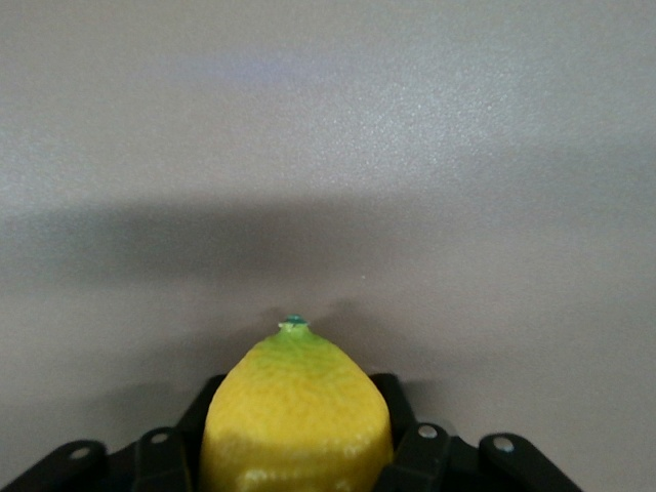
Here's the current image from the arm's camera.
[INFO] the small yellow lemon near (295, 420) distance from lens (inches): 4
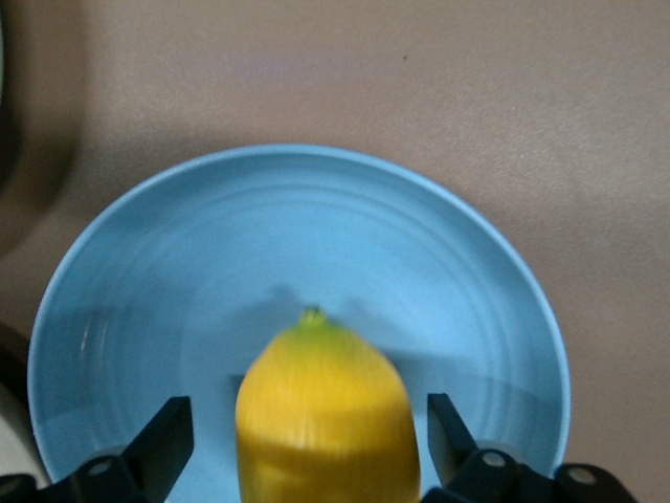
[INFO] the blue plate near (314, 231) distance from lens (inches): 6
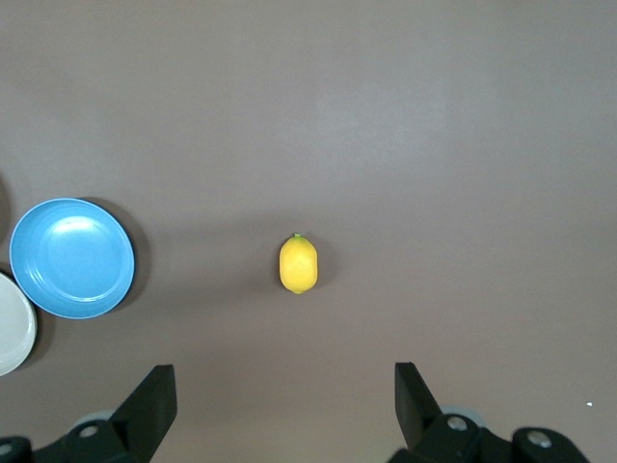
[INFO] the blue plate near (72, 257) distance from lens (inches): 24
